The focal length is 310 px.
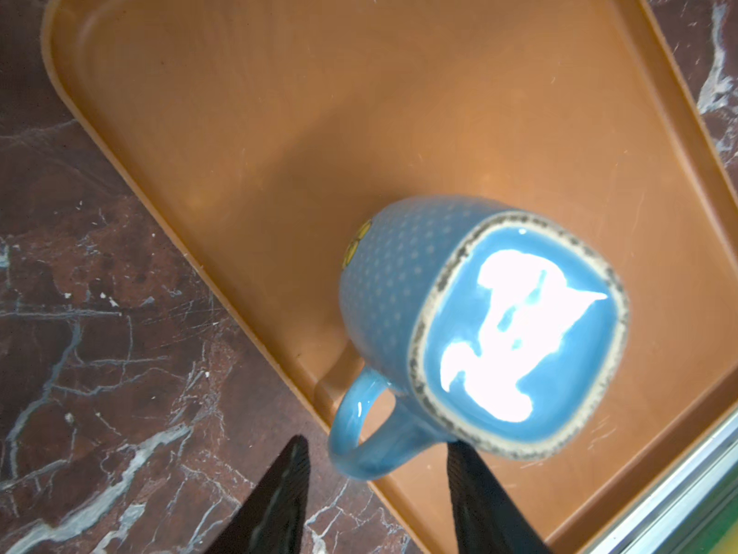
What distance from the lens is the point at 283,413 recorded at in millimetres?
175

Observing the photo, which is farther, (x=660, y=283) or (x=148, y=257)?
(x=660, y=283)

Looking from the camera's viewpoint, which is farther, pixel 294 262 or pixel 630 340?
pixel 630 340

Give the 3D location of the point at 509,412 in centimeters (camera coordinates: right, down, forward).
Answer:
(3.3, 3.0, 7.2)

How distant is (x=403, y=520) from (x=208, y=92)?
0.234 m

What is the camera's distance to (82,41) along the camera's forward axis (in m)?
0.146

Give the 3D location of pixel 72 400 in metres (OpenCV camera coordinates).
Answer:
(-0.150, 0.058, 0.162)

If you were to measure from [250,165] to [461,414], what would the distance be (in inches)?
5.75

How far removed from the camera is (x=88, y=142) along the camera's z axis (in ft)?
0.504

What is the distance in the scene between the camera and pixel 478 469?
0.249 ft

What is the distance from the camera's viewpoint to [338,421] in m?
0.124

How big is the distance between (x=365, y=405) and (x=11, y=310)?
177mm

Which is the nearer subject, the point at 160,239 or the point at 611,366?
the point at 611,366

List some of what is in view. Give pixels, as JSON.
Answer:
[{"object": "handle", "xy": [350, 432]}]

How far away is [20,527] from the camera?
0.538 ft

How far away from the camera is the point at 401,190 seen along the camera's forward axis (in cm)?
16.8

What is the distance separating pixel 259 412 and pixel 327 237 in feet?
0.319

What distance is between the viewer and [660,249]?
0.190 metres
